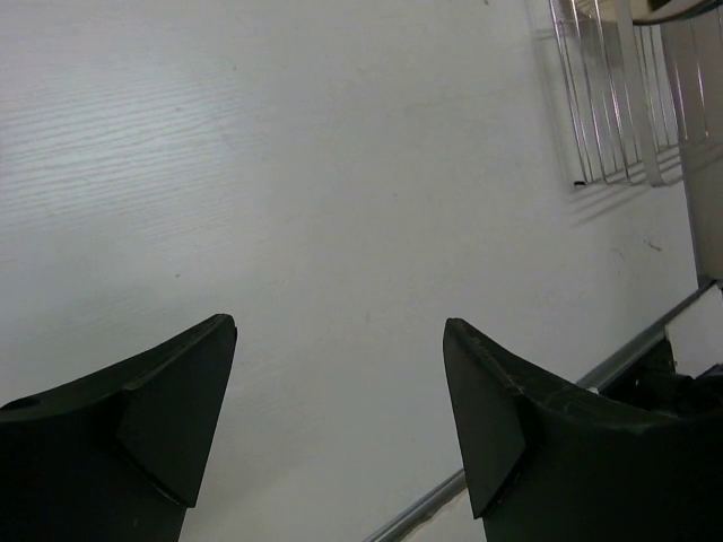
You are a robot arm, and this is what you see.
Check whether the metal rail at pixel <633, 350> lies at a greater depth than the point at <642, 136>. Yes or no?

Yes.

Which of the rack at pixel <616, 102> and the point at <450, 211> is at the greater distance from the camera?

The rack at pixel <616, 102>.

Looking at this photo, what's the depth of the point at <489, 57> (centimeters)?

Approximately 49.0 cm.

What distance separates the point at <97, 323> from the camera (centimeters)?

Approximately 30.4 cm.

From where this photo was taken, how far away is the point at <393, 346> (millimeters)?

Approximately 431 mm.

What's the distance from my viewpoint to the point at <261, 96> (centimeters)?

Approximately 36.0 cm.

